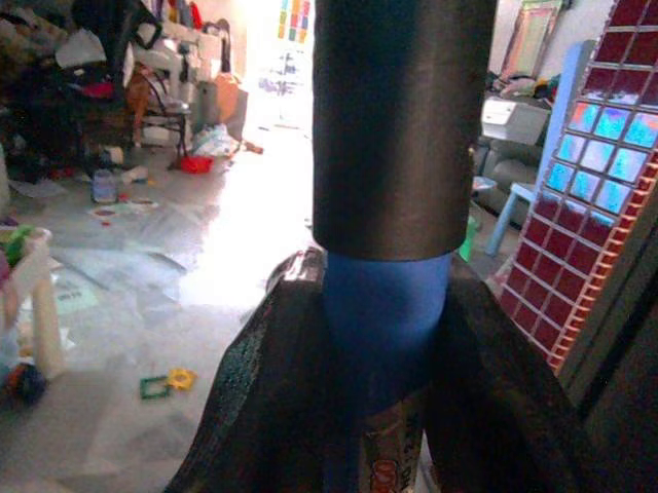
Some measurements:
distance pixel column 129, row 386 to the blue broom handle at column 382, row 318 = 1.215 metres
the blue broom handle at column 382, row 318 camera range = 0.065 metres
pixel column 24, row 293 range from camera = 0.858 metres
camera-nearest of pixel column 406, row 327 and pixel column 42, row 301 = Pixel column 406, row 327
